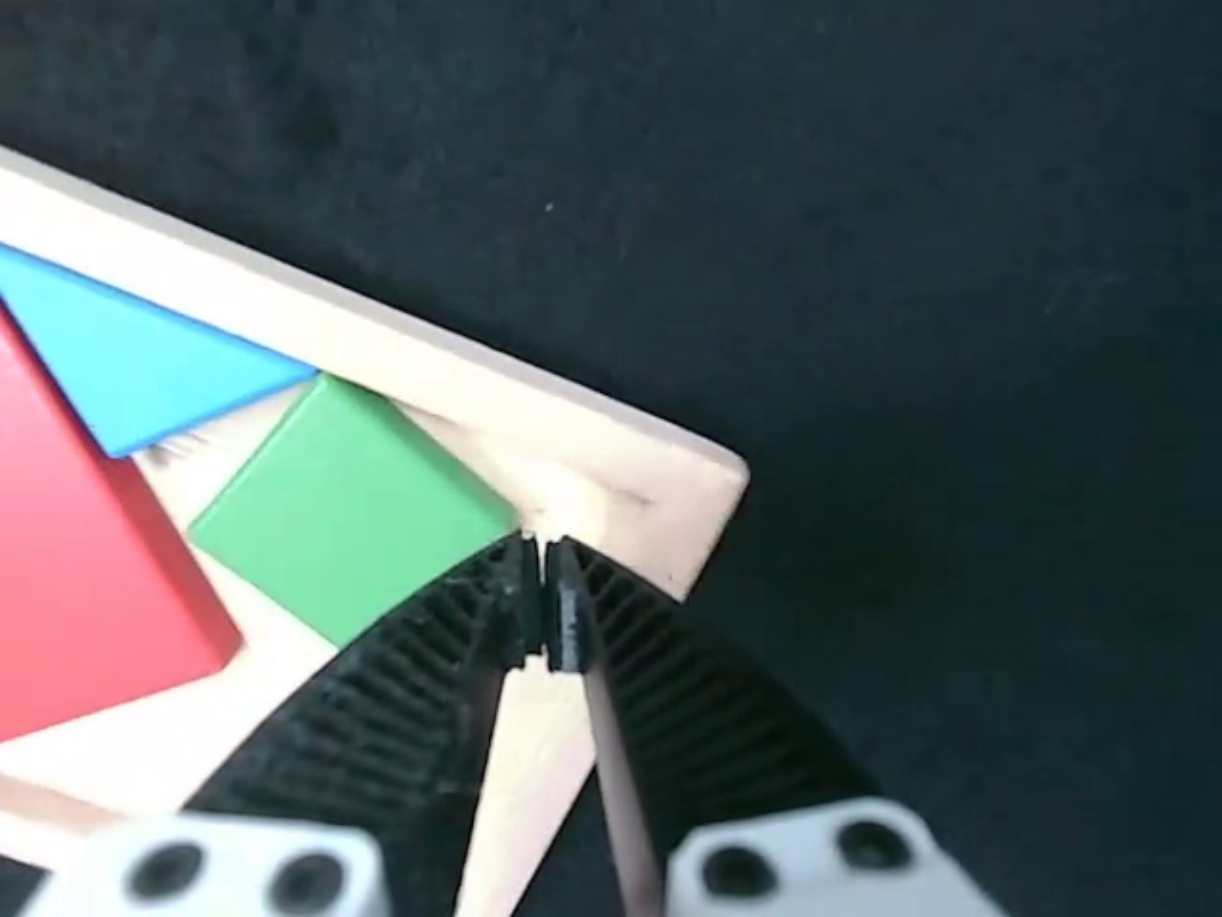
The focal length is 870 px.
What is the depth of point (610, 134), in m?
0.12
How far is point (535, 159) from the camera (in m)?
0.12
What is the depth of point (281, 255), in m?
0.12
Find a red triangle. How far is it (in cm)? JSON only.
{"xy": [111, 619], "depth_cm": 14.0}
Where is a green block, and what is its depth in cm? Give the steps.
Position in the image: (350, 511)
Edge pixels: (285, 607), (429, 436)
Span in the image = sqrt((429 - 285)^2 + (607 - 436)^2) = 224 px
Real span ≈ 3.7 cm
Distance from the camera = focal length * real span / span in the image = 870 * 3.7 / 224 = 14.4 cm
